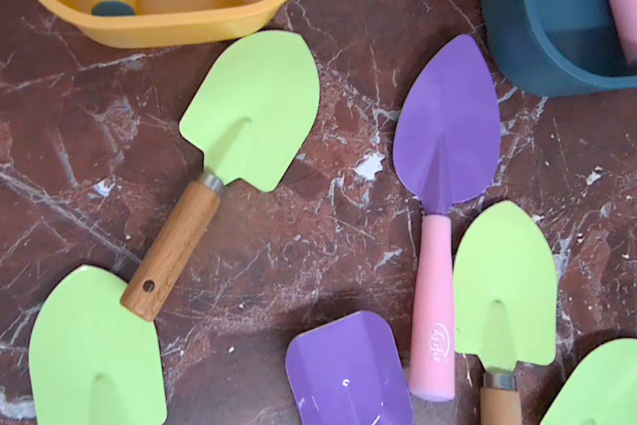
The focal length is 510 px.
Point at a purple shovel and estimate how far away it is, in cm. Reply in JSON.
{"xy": [451, 128], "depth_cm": 33.5}
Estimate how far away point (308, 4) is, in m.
0.343
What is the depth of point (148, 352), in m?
0.305
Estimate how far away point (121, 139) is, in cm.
32.2
